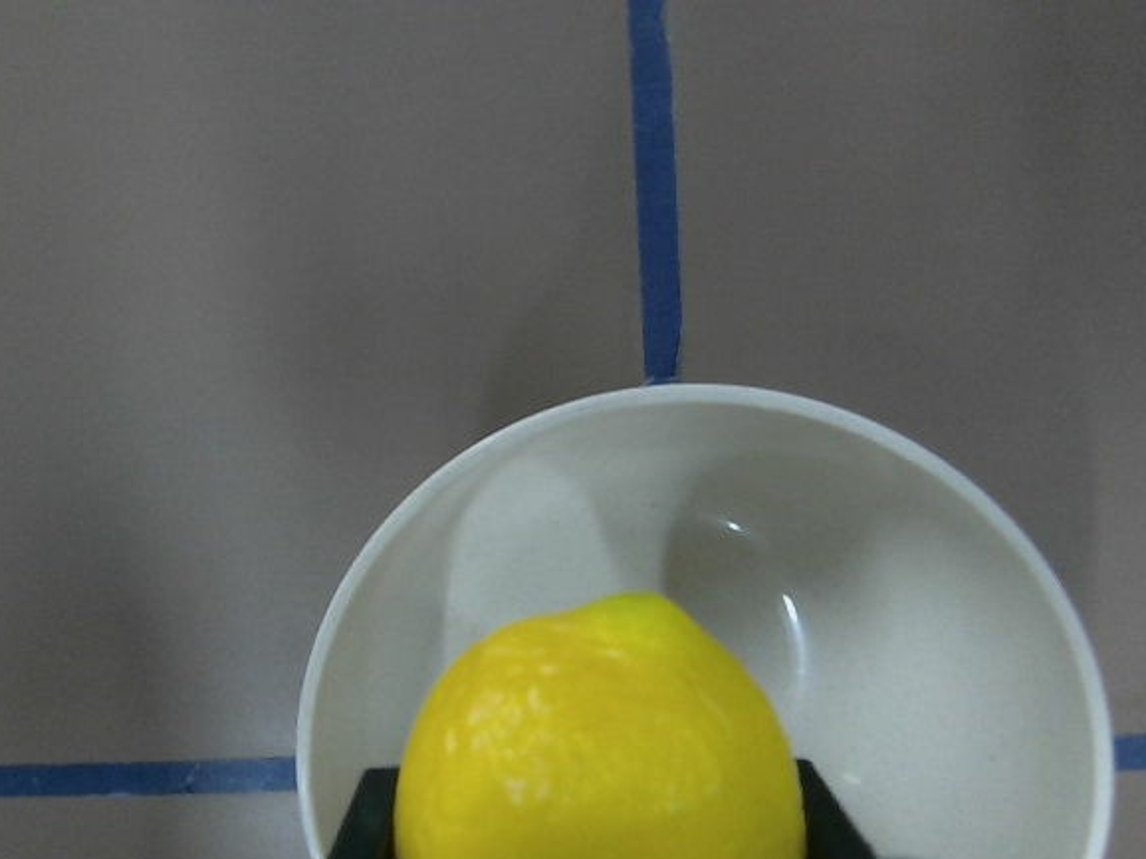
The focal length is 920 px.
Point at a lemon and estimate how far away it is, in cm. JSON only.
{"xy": [601, 798], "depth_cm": 13.2}
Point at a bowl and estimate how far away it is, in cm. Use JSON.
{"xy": [911, 635], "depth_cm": 23.1}
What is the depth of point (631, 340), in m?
0.234
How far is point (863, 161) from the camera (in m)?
0.222
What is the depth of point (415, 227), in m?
0.236
